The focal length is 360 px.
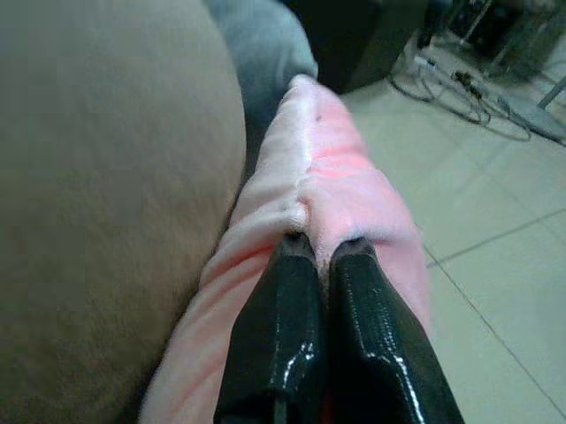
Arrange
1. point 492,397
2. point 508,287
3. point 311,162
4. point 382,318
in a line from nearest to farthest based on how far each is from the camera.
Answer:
point 382,318 → point 311,162 → point 492,397 → point 508,287

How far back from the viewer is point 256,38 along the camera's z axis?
1.158ft

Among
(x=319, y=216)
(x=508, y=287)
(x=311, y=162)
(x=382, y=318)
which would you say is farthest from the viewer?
(x=508, y=287)

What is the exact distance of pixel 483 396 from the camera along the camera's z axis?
0.626m

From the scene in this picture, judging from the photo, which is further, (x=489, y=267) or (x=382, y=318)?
(x=489, y=267)

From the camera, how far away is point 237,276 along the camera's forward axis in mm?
123

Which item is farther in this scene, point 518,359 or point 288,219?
point 518,359

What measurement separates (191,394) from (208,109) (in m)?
0.158

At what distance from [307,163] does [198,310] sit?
0.090 metres

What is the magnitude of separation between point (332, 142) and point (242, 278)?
0.126 metres

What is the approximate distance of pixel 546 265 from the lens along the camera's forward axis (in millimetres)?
911

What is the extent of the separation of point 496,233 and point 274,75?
82.1cm

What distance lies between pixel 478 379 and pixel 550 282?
40.1 centimetres

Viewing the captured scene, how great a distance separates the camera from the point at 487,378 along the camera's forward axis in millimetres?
654

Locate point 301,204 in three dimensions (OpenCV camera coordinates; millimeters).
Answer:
(5, -3, 113)

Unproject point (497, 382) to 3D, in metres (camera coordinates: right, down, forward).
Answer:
(0.385, 0.306, 0.657)

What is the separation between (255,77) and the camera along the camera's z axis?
34.6 centimetres

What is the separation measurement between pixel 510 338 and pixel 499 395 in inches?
5.56

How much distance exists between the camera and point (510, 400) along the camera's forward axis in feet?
2.102

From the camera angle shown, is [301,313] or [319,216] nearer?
[301,313]

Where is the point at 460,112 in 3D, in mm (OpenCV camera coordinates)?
(667, -386, 1378)

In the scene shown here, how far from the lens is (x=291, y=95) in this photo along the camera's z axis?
294 mm

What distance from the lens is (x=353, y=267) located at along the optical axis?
2.87 inches
